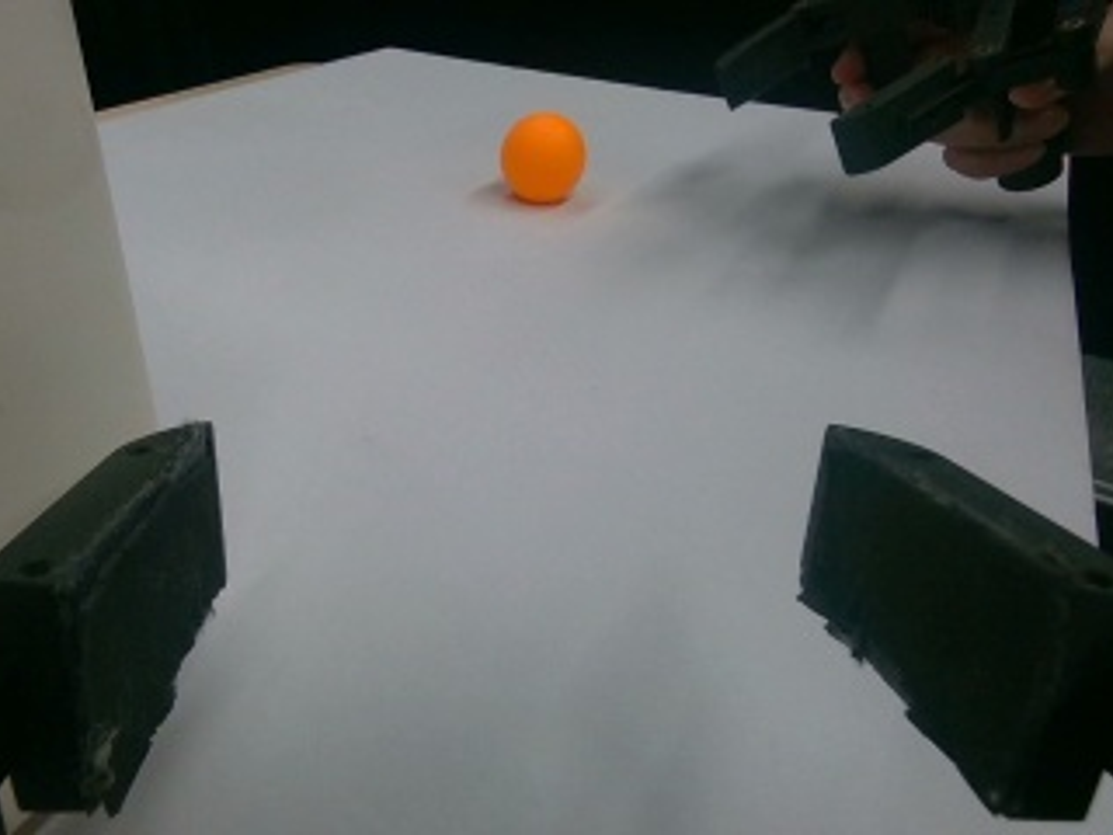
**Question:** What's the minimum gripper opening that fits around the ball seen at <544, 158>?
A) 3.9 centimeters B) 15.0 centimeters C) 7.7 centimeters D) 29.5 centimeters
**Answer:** A

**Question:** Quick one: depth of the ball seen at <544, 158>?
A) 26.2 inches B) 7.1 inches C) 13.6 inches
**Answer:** C

